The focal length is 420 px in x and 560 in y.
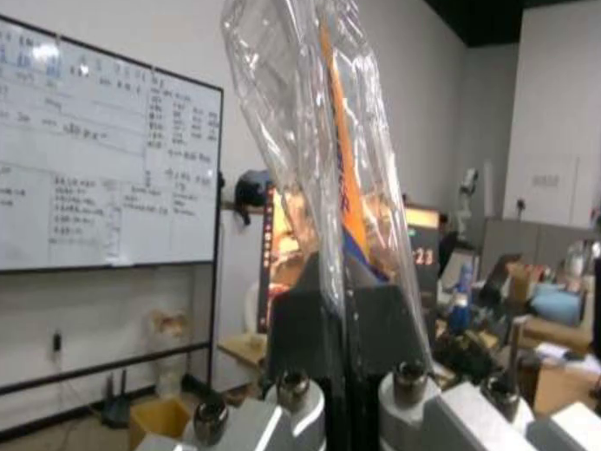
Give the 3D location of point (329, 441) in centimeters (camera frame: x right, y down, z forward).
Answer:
(0.7, 3.9, 10.0)

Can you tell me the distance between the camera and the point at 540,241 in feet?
14.701

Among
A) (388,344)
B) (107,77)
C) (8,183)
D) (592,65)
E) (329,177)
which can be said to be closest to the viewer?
(388,344)

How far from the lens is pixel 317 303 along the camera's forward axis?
0.119 m

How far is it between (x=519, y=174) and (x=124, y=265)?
4.433m

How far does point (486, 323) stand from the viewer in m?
2.147

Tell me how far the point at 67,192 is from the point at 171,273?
846 millimetres

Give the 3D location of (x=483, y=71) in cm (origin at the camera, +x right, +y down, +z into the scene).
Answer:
(235.1, -148.0, 549.7)

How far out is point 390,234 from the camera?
157mm

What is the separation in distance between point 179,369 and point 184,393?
12.3cm

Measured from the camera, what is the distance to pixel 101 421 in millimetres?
2397

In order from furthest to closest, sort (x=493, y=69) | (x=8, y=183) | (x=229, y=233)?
(x=493, y=69) > (x=229, y=233) > (x=8, y=183)

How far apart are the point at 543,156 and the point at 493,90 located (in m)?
1.009

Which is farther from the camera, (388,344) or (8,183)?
(8,183)

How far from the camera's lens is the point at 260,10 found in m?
0.154

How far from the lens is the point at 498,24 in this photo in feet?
17.292

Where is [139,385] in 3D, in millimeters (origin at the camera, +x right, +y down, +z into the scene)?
(-1025, 764, 2635)

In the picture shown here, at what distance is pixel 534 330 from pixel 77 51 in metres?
2.514

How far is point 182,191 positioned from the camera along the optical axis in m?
2.563

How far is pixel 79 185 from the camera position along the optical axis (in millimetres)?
2123

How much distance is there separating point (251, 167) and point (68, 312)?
4.412 feet

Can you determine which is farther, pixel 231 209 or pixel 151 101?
pixel 231 209
